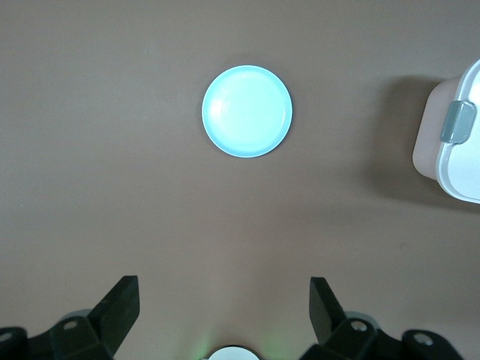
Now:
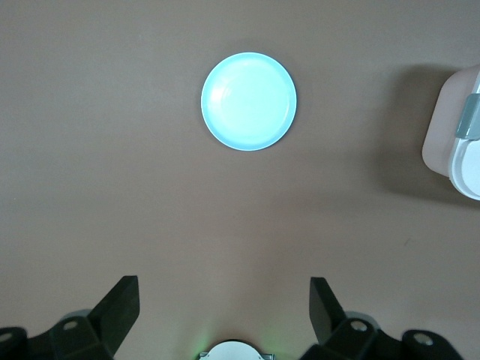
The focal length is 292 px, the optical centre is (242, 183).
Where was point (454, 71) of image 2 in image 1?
[439, 81]
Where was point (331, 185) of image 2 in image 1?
[326, 190]
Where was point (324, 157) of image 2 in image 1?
[319, 164]
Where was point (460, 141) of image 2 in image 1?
[445, 145]
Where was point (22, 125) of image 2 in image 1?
[31, 135]
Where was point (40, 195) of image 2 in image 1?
[46, 202]
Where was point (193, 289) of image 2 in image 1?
[193, 294]
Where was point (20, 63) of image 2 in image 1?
[32, 76]
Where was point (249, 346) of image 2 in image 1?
[249, 351]
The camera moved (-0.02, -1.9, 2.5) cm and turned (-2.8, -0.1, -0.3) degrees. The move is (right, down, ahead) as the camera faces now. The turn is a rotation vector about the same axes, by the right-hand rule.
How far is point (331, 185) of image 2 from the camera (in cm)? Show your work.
Match in image 1: (326, 190)
Lens distortion: small
Corrected for the turn = (326, 190) rotated by (2.8, 0.1, 0.3) degrees = (327, 176)
Shift in y = 176 − 185 = -9 px, too small to triangulate
Depth ≈ 61.1 cm
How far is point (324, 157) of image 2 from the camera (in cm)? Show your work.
Match in image 1: (319, 164)
Lens distortion: small
Corrected for the turn = (319, 164) rotated by (2.8, 0.1, 0.3) degrees = (320, 150)
Shift in y = 150 − 157 = -7 px, too small to triangulate
Depth ≈ 59.8 cm
